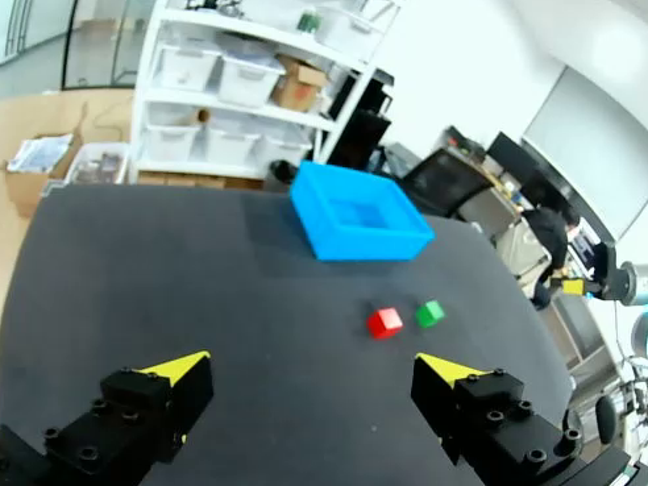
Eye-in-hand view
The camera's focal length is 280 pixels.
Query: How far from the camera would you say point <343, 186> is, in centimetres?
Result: That's 53.3 centimetres.
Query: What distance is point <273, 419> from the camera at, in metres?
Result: That's 0.224 metres.
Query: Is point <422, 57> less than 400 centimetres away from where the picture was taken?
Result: Yes
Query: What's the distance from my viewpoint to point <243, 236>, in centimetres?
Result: Depth: 37.7 centimetres.
